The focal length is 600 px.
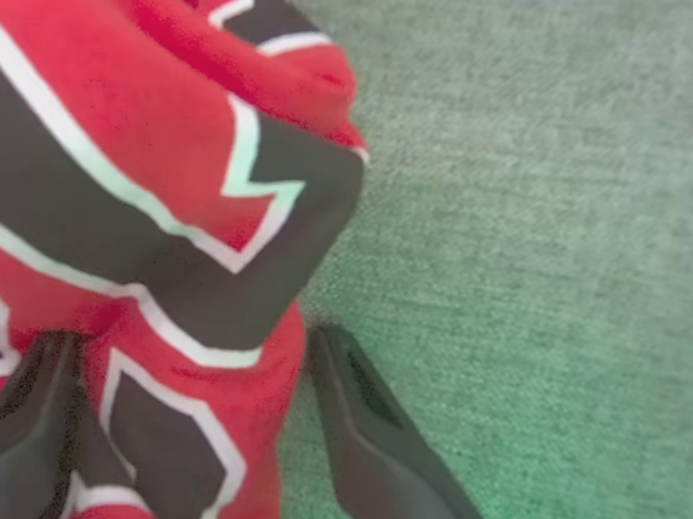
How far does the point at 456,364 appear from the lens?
10.2cm

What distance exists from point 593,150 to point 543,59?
0.016 m

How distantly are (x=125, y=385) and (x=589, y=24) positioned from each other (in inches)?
3.42

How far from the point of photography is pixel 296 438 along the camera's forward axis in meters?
0.100

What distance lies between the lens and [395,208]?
0.098 metres

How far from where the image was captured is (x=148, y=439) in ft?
0.271

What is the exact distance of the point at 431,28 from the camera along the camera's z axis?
9.6 centimetres

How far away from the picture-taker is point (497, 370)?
103 mm

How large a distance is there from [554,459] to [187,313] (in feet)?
0.208

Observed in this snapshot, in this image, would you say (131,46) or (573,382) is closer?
(131,46)

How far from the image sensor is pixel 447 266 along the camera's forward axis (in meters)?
0.100

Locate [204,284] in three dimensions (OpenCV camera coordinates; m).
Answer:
(-0.018, 0.003, 0.077)

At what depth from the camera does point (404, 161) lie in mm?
97

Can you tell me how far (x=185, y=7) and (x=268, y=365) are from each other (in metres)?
0.049

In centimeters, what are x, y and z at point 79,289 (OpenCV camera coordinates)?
(-3.6, 0.4, 7.7)

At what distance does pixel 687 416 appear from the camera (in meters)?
0.107

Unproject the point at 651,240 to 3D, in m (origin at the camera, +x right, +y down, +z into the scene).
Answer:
(0.044, -0.003, 0.104)

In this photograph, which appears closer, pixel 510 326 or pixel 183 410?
pixel 183 410

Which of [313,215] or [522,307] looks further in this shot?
[522,307]
